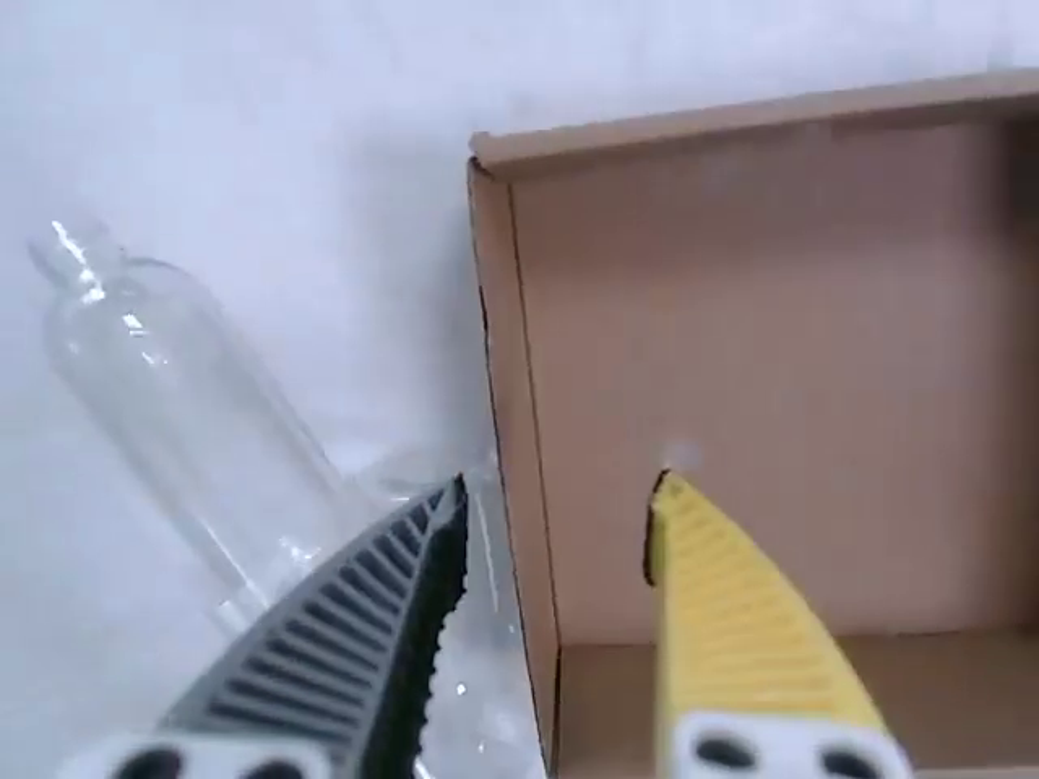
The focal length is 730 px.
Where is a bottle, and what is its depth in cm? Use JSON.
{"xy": [142, 344], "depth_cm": 20.0}
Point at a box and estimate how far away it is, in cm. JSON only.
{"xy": [784, 291], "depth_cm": 19.0}
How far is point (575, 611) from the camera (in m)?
0.215
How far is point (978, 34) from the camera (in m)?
0.176
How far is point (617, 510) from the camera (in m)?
0.207
